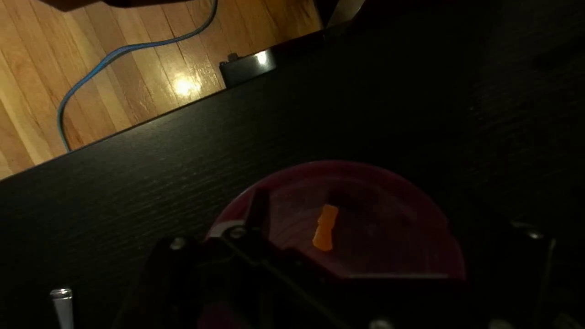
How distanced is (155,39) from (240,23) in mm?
241

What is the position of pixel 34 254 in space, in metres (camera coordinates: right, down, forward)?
(-0.184, 0.063, 0.238)

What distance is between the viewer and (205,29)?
3.063ft

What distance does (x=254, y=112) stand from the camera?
0.23m

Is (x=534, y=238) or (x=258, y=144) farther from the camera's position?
(x=258, y=144)

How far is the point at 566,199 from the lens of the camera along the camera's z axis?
0.815 feet

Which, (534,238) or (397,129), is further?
(397,129)

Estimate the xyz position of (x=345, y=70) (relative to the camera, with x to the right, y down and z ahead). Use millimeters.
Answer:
(35, -65, 229)

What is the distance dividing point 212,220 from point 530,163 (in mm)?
234

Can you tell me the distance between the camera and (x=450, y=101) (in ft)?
0.77

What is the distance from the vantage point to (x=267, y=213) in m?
0.14

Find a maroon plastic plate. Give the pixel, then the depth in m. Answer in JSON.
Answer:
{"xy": [388, 214], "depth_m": 0.242}

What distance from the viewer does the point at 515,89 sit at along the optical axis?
0.773 feet

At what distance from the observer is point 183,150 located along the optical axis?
0.762ft

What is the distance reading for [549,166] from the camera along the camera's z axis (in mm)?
244

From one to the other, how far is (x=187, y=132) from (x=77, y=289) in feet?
0.46

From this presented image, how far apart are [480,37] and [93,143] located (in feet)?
0.90
